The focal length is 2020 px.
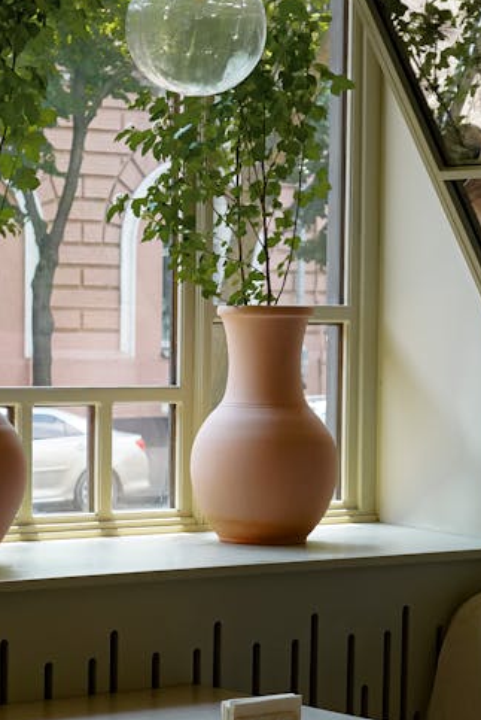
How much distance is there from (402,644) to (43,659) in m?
0.97

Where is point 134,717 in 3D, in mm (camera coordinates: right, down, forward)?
(-197, 665, 3741)

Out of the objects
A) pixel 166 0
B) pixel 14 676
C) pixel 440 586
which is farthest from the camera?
pixel 440 586

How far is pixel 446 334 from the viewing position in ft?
16.8

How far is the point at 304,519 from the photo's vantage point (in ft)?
15.1

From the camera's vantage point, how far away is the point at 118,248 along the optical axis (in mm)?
4848

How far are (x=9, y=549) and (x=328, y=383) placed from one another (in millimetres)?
1187

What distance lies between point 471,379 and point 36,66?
1.32 meters

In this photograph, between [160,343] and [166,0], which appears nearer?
[166,0]

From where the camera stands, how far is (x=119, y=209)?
4616 millimetres

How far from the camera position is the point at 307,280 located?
522 centimetres

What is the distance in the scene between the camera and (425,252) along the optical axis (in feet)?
17.0

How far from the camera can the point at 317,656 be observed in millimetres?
4393

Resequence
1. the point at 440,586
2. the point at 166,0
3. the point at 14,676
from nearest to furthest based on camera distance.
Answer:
the point at 166,0, the point at 14,676, the point at 440,586

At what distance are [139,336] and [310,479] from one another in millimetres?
615

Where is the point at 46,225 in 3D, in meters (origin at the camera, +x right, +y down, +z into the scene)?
(-0.45, -0.31, 4.72)

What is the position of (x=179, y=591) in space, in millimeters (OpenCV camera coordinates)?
(-126, 477, 4157)

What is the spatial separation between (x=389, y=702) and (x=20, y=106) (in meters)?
1.57

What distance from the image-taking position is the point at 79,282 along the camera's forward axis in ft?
15.7

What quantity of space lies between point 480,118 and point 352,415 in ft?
3.89

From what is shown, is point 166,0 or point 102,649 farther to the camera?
point 102,649

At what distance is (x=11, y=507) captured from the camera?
13.4 ft

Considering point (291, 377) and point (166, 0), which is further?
point (291, 377)
